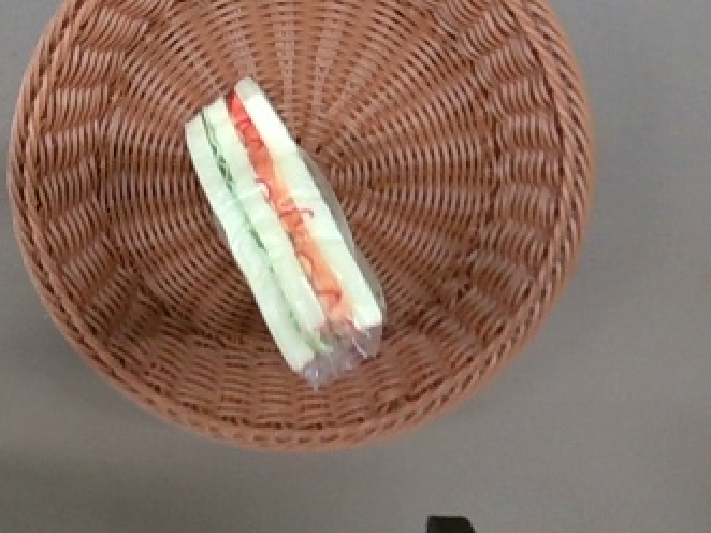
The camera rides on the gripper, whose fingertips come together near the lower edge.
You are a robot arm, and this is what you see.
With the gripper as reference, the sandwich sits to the right.
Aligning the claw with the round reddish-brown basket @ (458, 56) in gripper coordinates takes 0.126 m right and 0.112 m up.
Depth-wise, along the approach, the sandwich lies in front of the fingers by 0.225 m.
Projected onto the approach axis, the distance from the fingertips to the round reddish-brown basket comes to 0.301 m.
